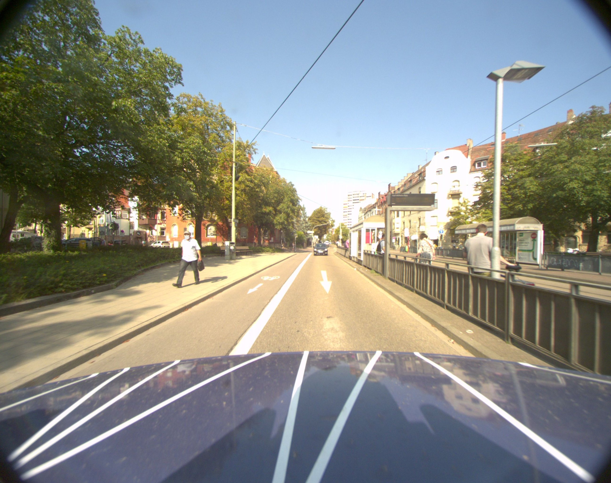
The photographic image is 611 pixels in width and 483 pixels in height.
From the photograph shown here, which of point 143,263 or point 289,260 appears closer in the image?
point 143,263

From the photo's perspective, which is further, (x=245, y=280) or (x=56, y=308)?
(x=245, y=280)

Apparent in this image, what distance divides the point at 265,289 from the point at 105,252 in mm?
12534

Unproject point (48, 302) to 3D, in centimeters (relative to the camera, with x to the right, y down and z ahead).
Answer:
(-554, 127, 460)

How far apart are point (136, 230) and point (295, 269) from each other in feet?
175

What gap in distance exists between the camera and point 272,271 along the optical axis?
11859mm

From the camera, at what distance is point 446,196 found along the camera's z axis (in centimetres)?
4302

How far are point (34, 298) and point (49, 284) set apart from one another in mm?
381

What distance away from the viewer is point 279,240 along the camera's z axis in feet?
166

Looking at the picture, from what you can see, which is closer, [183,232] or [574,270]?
[574,270]

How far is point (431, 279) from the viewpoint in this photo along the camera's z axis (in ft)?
16.0

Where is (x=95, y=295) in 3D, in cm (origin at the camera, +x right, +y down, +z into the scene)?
(-525, 129, 533)

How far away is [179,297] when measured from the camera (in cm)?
594

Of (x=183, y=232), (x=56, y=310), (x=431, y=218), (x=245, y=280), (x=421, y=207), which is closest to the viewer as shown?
(x=56, y=310)

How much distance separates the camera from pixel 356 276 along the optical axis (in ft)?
33.4

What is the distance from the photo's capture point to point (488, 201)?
91.5 ft

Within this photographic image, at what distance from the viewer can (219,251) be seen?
1868 cm

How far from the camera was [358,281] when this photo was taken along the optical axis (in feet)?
29.6

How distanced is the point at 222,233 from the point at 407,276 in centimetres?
3947

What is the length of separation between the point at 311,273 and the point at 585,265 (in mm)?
12689

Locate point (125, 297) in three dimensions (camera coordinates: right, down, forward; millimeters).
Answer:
(-4788, 1415, 5666)

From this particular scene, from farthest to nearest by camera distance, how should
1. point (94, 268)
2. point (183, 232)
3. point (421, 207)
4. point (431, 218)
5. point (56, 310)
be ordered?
point (431, 218)
point (183, 232)
point (421, 207)
point (94, 268)
point (56, 310)

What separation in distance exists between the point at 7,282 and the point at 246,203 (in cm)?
1709
